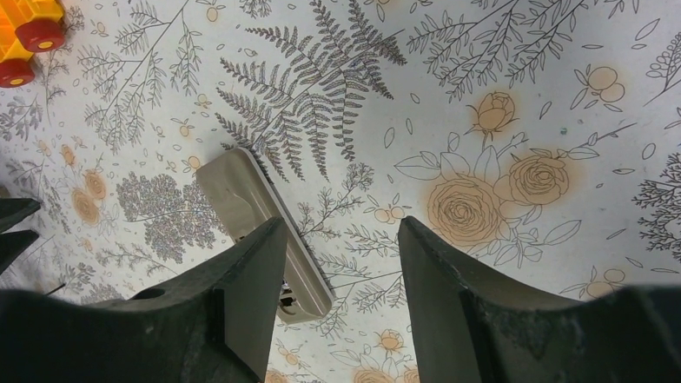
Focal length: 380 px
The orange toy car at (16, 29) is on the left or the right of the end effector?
left

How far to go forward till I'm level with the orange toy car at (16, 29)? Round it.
about 0.17 meters

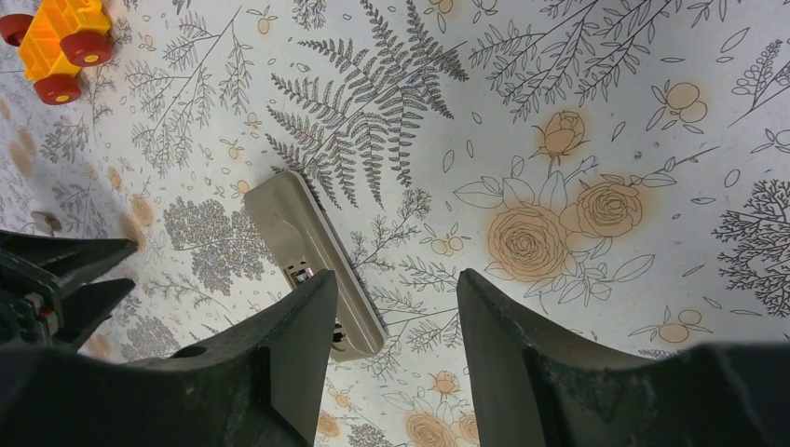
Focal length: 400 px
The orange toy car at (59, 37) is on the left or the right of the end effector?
left

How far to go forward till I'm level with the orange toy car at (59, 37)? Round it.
about 0.20 meters

